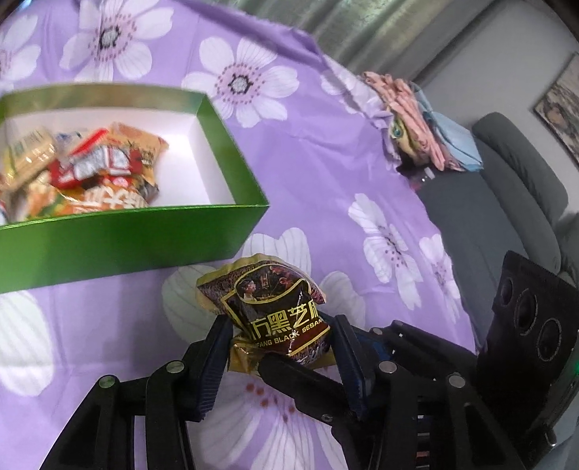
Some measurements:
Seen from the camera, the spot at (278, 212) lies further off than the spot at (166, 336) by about 151mm.
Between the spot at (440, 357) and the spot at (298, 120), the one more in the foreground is the spot at (440, 357).
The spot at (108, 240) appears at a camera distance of 115mm.
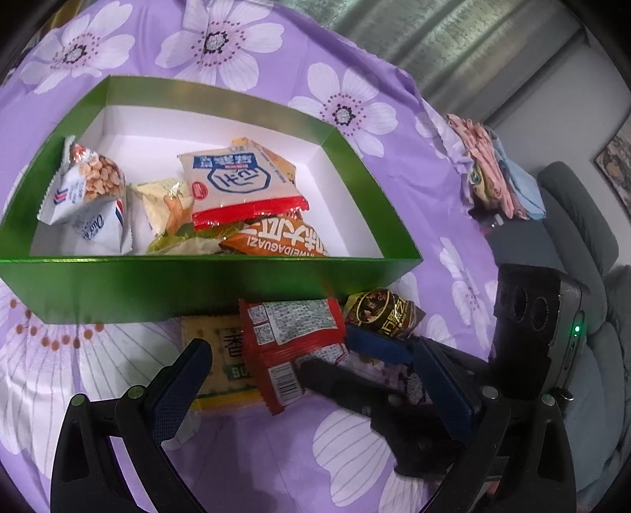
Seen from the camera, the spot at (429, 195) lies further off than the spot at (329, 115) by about 116mm.
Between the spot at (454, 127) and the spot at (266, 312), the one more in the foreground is the spot at (266, 312).
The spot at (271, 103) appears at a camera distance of 209mm.
